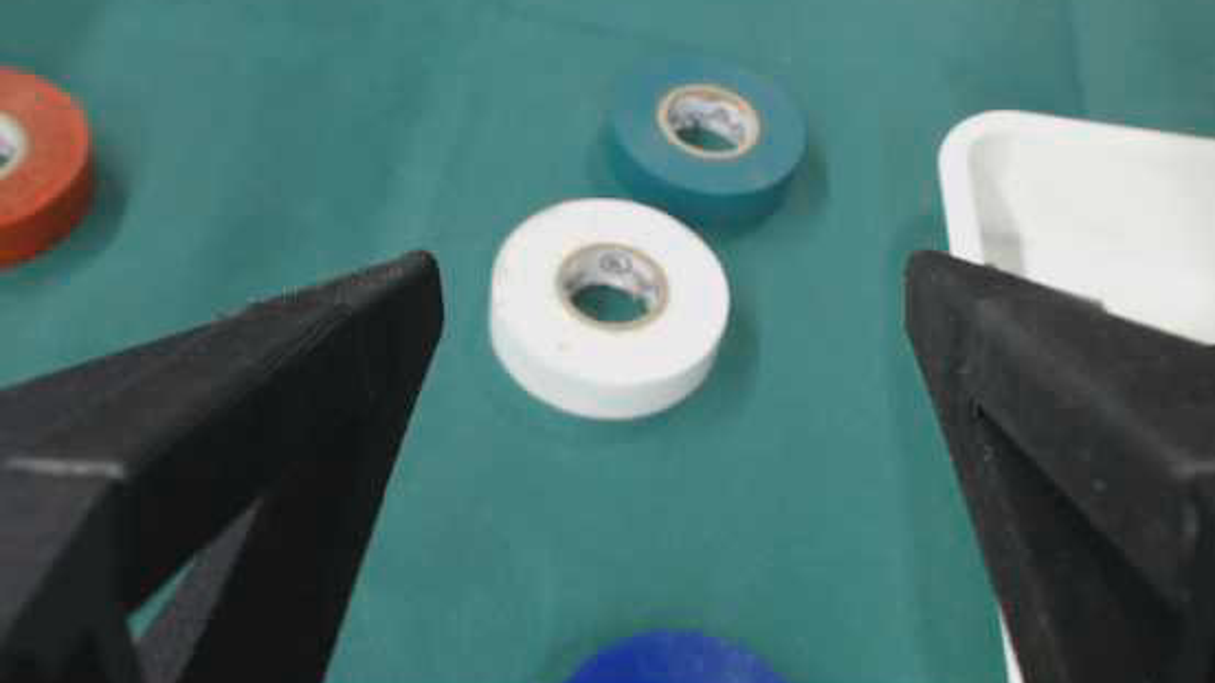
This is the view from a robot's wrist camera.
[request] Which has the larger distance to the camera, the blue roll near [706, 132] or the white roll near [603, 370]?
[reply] blue roll
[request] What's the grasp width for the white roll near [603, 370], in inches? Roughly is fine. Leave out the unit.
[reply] 3
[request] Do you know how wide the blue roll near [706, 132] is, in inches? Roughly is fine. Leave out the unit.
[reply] 3
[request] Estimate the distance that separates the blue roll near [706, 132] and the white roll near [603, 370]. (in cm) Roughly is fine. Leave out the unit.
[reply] 12
